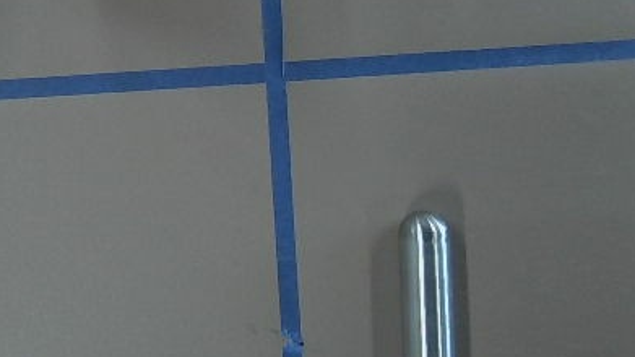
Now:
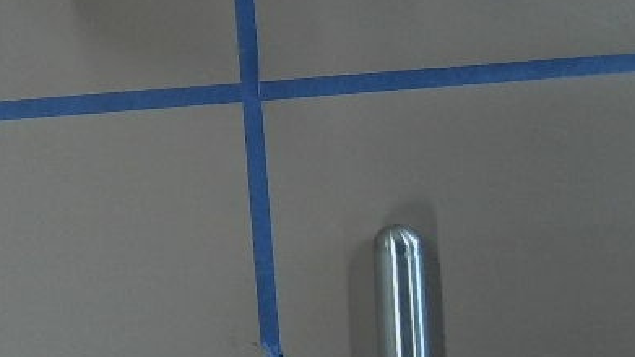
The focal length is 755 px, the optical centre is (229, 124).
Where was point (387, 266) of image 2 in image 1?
[413, 253]
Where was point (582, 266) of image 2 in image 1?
[612, 256]
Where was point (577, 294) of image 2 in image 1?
[606, 284]
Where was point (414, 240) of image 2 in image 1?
[442, 227]
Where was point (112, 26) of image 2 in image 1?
[133, 3]
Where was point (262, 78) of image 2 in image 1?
[286, 59]
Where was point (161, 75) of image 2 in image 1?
[183, 54]
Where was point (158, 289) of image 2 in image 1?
[177, 274]
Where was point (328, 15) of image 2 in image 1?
out of view
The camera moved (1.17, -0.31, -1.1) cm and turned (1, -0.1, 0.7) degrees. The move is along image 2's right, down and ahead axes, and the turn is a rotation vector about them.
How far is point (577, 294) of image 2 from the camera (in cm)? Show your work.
In image 1: (606, 284)
Lens distortion: small
With the camera's turn undone = (606, 284) rotated by (-1, 0.1, -0.7) degrees = (611, 293)
Shift in x = 611 - 577 = 34 px
Pixels from centre = 611 - 229 = 382 px
Depth = (focal length × move right - pixels from centre × move ahead) / shift = (755 × 1.17 - 382 × (-1.1)) / 34 = (883.35 - (-420.2)) / 34 = 1303.55 / 34 = 38.3 cm
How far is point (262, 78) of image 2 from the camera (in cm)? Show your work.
In image 1: (286, 59)
Lens distortion: small
With the camera's turn undone = (286, 59) rotated by (-1, 0.1, -0.7) degrees = (287, 72)
Shift in x = 287 - 262 = 25 px
Pixels from centre = 287 - 229 = 58 px
Depth = (focal length × move right - pixels from centre × move ahead) / shift = (755 × 1.17 - 58 × (-1.1)) / 25 = (883.35 - (-63.8)) / 25 = 947.15 / 25 = 37.9 cm
